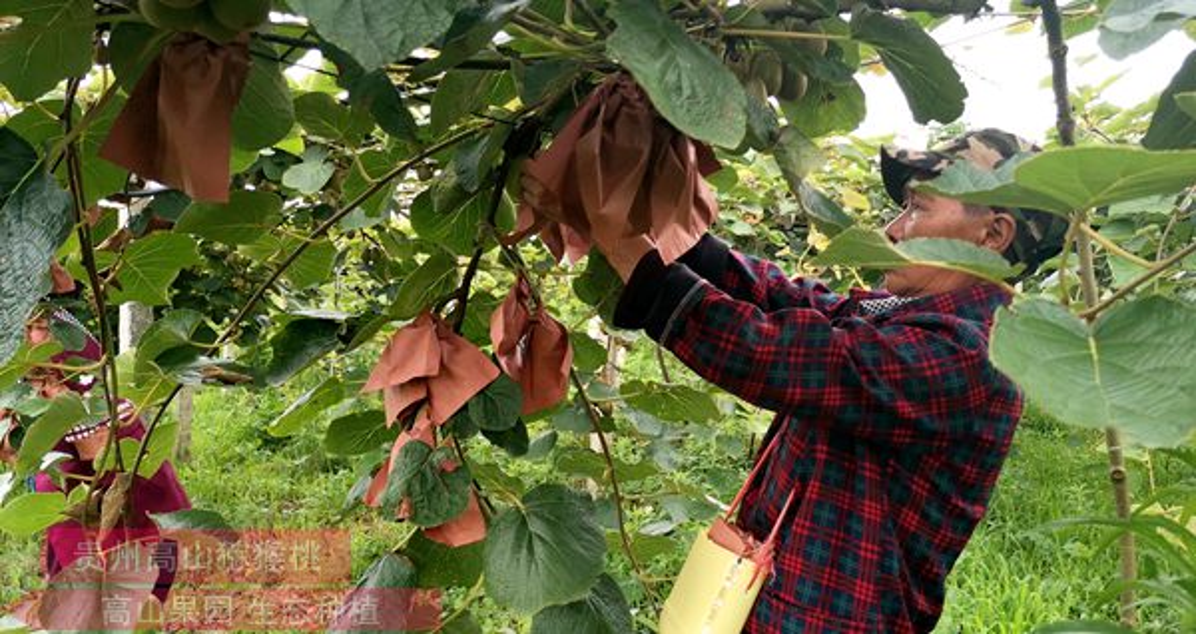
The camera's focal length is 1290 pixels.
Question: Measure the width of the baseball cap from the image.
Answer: ~0.19m

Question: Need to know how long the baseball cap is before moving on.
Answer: ~0.30m

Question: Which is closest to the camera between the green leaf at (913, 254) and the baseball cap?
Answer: the green leaf

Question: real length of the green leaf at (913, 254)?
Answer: ~0.16m

